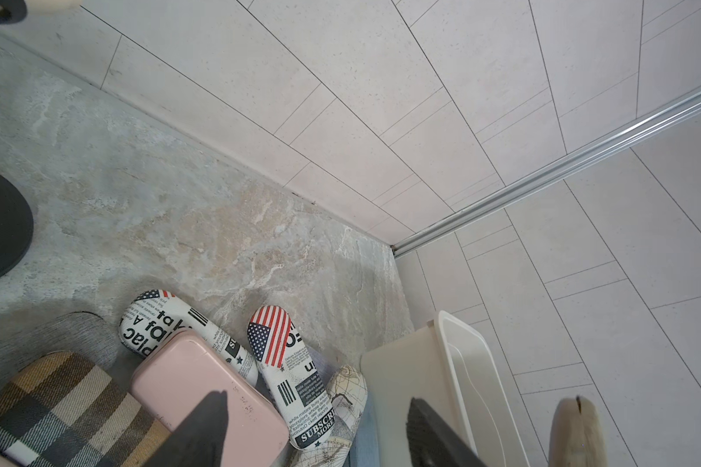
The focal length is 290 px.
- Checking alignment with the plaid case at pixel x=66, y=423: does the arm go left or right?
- left
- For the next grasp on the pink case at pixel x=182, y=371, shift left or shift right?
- left
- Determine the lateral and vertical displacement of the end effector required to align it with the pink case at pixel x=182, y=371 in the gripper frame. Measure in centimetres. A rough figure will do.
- left: 12 cm and down: 13 cm
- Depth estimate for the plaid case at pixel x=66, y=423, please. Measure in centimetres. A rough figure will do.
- 19 cm
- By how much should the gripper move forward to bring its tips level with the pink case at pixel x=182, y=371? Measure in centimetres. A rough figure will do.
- 12 cm
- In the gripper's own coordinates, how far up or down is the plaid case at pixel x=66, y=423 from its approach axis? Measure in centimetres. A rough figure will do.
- down: 10 cm
